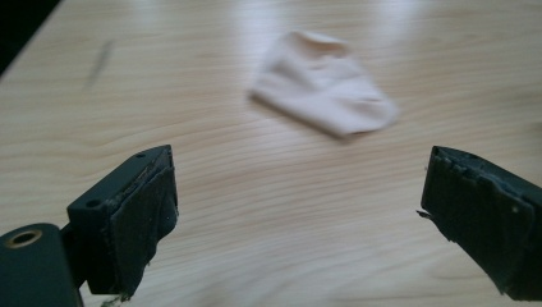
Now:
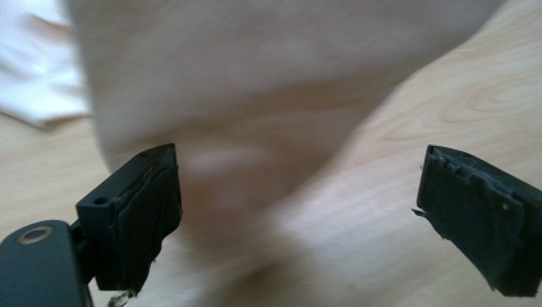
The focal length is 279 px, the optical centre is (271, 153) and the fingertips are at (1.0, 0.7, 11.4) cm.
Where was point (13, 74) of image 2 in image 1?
[302, 85]
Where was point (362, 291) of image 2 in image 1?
out of view
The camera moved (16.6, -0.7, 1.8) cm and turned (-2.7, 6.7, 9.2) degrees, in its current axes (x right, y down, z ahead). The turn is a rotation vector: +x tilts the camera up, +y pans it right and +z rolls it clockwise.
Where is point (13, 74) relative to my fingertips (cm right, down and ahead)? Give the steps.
Match in image 1: (302, 85)
Lens distortion: small
Without the rotation = (302, 85) rotated by (2.7, -6.7, -9.2) degrees = (257, 70)
Disparity in x = 257 - 13 = 244 px
Pixels from centre = 257 - 271 = -14 px
Depth = (focal length * move right - pixels from centre * move ahead) / disparity = (279 * 16.6 - (-14) * 1.8) / 244 = (4631.4 - (-25.2)) / 244 = 4656.6 / 244 = 19.1 cm
Right of the camera ≈ -17.9 cm
Down from the camera ≈ -5.5 cm
Offset = (right, down, depth) - fingertips = (-17.9, -5.5, 19.1) - (1.0, 0.7, 11.4) = (-18.9, -6.2, 7.7) cm
If I closed now, would that point be between the fingertips? no
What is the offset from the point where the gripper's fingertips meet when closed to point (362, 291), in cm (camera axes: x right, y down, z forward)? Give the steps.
Match in image 1: out of view, so can't triangulate
Estimated depth ≈ 12.0 cm
Right of the camera = (x - centre x) * depth / focal length = (362 - 271) * 12.0 / 279 = 3.9 cm
Down from the camera = (y - centre y) * depth / focal length = (291 - 153) * 12.0 / 279 = 5.9 cm
Offset = (right, down, depth) - fingertips = (3.9, 5.9, 12.0) - (1.0, 0.7, 11.4) = (2.9, 5.2, 0.6) cm
If I closed now, would that point be between the fingertips? no
